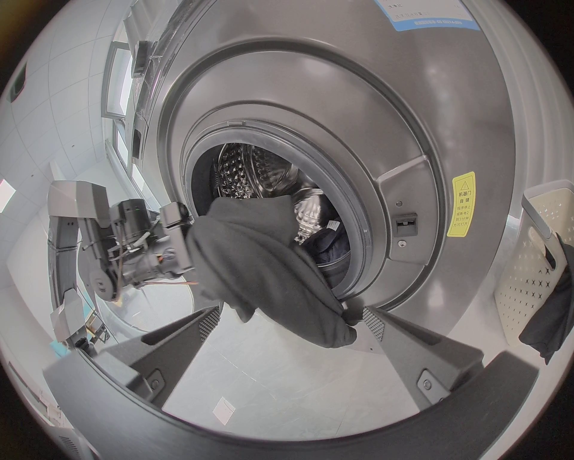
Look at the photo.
Comparing the hanging cloth @ x=268, y=270 and the spot at pixel x=285, y=146, the smaller distance from the camera belongs to the spot at pixel x=285, y=146.
The image puts the spot at pixel x=309, y=302 at a depth of 21.5 cm.
In this photo, of the spot at pixel x=335, y=108 and the spot at pixel x=201, y=126, the one closer to the camera is the spot at pixel x=335, y=108.
A string stretched from the spot at pixel x=309, y=302 to the hanging cloth @ x=268, y=270 would measure 8.6 cm.
From the viewpoint of this photo, the spot at pixel x=203, y=124 is 14.5 cm away.
The depth at the spot at pixel x=427, y=178 is 8.4 cm.
Looking through the camera, the spot at pixel x=226, y=273 is about 16.0 cm away.
Measured point to point, the spot at pixel x=335, y=108 and the spot at pixel x=203, y=124 are 14.9 cm apart.
